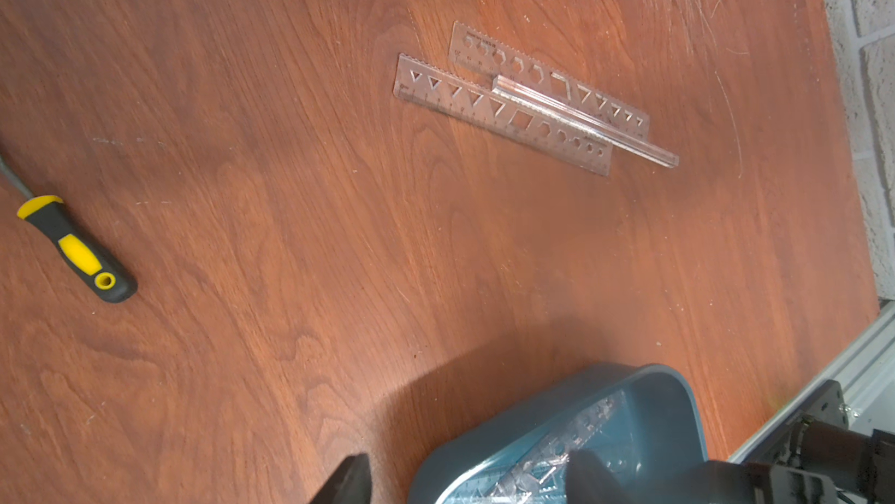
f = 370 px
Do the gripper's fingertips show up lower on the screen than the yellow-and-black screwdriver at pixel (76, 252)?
Yes.
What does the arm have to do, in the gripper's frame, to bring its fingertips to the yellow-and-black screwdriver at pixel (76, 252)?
21.1 cm to the left, 0.1 cm up and 11.1 cm forward in the hand's frame.
